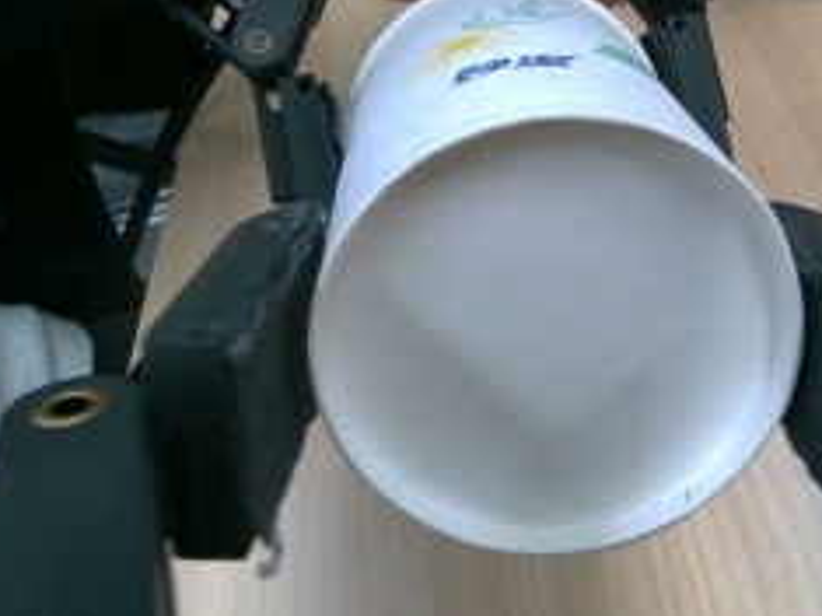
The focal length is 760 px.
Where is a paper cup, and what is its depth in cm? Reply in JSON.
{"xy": [554, 313], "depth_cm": 8.0}
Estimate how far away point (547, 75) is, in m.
0.082
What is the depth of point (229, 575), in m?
0.229
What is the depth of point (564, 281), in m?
0.079
